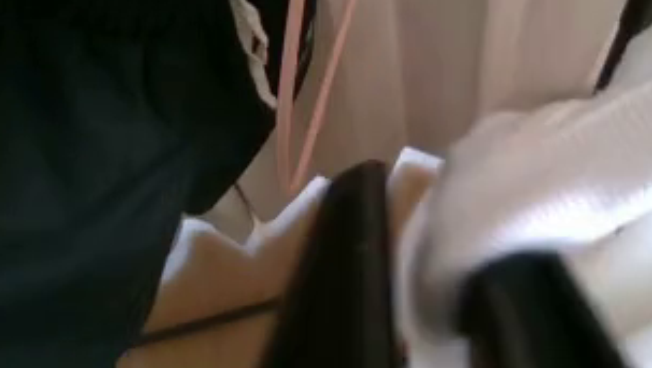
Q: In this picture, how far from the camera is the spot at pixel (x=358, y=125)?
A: Approx. 105.7cm.
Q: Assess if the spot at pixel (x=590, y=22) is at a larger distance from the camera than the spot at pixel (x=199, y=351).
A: No.
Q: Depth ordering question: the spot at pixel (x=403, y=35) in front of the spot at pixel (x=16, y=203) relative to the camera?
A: No.
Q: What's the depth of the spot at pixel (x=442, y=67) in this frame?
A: Approx. 104.5cm.
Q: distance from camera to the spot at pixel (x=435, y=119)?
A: Approx. 119.4cm.
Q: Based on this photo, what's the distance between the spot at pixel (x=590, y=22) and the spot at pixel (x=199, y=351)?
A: Approx. 84.3cm.
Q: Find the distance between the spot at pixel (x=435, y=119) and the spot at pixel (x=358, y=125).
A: Approx. 19.6cm.
